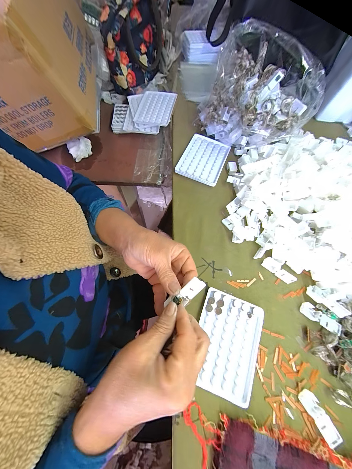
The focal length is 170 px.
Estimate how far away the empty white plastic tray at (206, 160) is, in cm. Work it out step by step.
Edges: (211, 138), (193, 180)
Real size ≈ 10.5 cm
Size in the image = √((211 - 193)² + (180 - 138)²) = 46 px
Distance = focal length × real size / size in the image = 170 × 10.5 / 46 = 38.8 cm
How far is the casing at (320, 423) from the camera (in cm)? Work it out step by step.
Edges: (302, 390), (338, 446)
Real size ≈ 8.9 cm
Size in the image = √((338 - 302)² + (446 - 390)²) = 67 px
Distance = focal length × real size / size in the image = 170 × 8.9 / 67 = 22.6 cm
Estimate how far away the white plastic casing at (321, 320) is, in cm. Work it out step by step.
Edges: (300, 305), (341, 332)
Real size ≈ 7.8 cm
Size in the image = √((341 - 300)² + (332 - 305)²) = 49 px
Distance = focal length × real size / size in the image = 170 × 7.8 / 49 = 27.1 cm
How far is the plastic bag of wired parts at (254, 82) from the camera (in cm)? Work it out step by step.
Edges: (272, 25), (228, 146)
Real size ≈ 27.3 cm
Size in the image = √((272 - 228)² + (146 - 25)²) = 129 px
Distance = focal length × real size / size in the image = 170 × 27.3 / 129 = 36.0 cm
